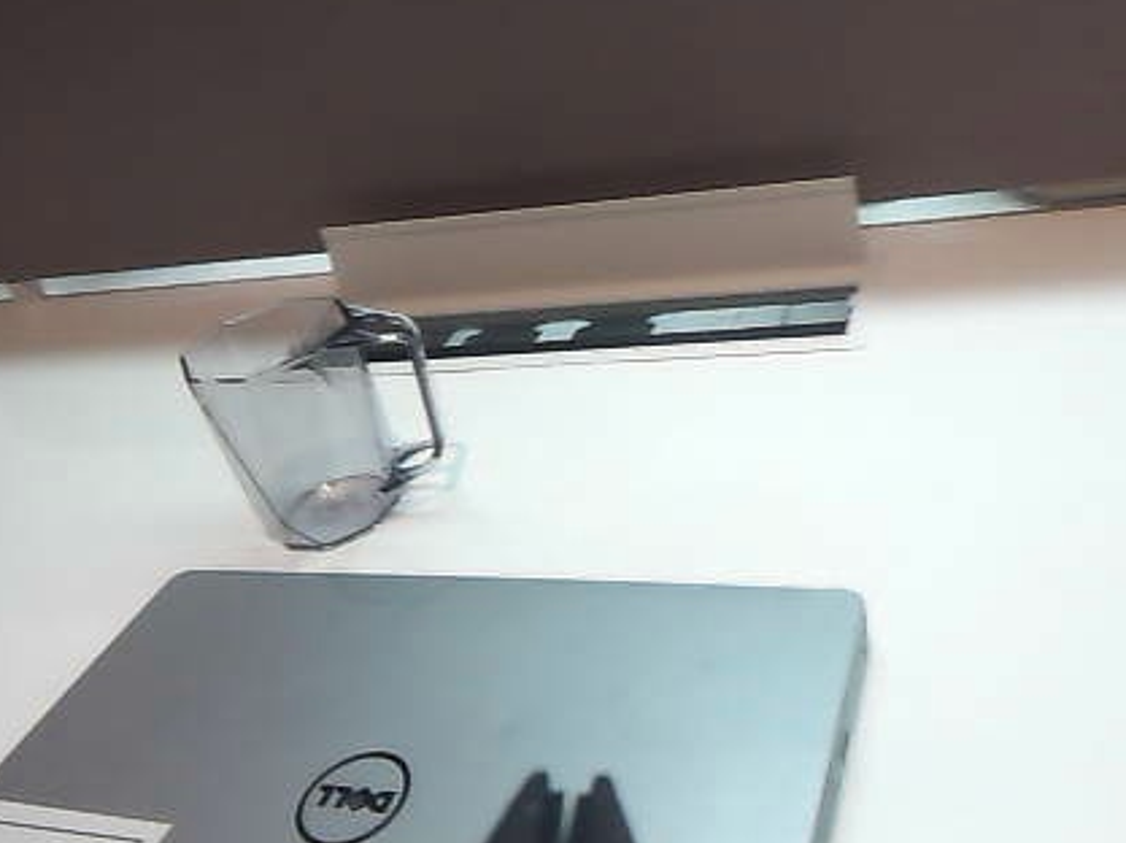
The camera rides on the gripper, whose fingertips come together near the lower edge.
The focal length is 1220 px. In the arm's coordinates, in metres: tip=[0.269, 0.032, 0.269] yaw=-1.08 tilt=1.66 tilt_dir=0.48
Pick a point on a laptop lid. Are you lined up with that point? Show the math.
Laptop lid: at (484, 703)
Where the gripper would land if it went straight down: below the image
Gap right in the image ~ -0.117 m
Gap up in the image ~ 0.276 m
Image right, in the arm's axes = (cos(yaw), sin(yaw)) = (cos(-1.08), sin(-1.08)) = (0.471, -0.882)
Image up, in the arm's axes = (-sin(yaw), cos(yaw)) = (0.882, 0.471)
Move = gap right * image right + gap up * image up = -0.117 * (0.471, -0.882) + 0.276 * (0.882, 0.471) = (0.188, 0.233) m
New position = tip + move = (0.269, 0.032) + (0.188, 0.233) = (0.457, 0.265) m
Length of the move = sqrt(0.188**2 + 0.233**2) = 0.299 m
Lined up (within 0.02 m)? 0.299 >= 0.02, so no
